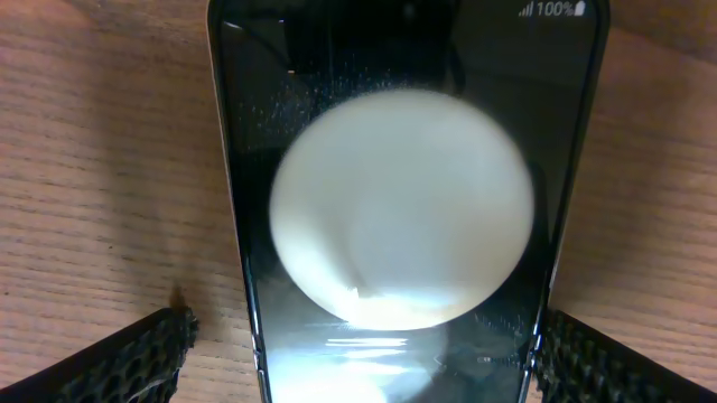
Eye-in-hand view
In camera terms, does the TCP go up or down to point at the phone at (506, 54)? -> up
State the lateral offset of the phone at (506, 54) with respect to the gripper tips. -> 2.9 centimeters to the right
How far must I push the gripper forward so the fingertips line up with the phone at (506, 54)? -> 0.5 centimeters
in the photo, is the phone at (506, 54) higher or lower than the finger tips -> higher
